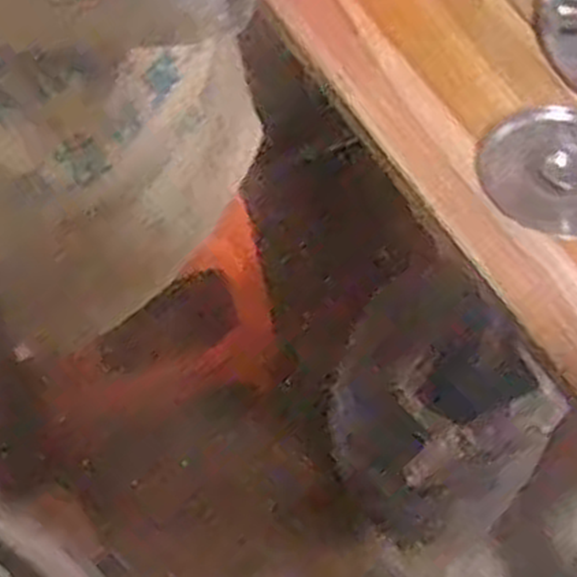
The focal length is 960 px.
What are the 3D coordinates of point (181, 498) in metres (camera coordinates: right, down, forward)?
(-0.148, 0.289, 1.303)

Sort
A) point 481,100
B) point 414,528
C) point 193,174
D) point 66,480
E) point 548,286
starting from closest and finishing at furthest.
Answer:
1. point 548,286
2. point 481,100
3. point 193,174
4. point 66,480
5. point 414,528

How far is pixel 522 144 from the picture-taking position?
82.4cm

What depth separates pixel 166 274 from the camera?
3.393 feet

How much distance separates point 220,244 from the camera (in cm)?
119.3

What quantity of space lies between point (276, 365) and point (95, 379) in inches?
9.56

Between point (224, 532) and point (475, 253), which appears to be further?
point (224, 532)

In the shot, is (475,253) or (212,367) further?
(212,367)

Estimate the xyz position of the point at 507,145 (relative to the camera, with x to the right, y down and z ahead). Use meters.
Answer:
(0.182, -0.117, 0.821)

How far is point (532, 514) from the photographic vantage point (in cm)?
129.2

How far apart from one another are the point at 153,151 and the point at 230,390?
48.9 cm

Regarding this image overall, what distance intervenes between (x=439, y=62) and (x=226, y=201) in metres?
0.37

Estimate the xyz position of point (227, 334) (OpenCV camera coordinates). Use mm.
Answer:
(-79, 60, 1252)

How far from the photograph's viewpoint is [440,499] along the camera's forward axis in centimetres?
132.2

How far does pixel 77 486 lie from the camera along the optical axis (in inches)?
47.45

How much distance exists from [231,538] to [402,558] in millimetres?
246

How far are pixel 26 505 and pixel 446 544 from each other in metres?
0.58

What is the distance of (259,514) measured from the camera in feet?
4.34

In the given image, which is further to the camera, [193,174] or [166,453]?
[166,453]

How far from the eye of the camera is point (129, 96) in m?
0.81

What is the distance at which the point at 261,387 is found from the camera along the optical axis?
1.29 metres

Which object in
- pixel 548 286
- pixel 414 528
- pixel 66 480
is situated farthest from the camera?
pixel 414 528

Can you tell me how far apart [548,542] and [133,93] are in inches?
33.43
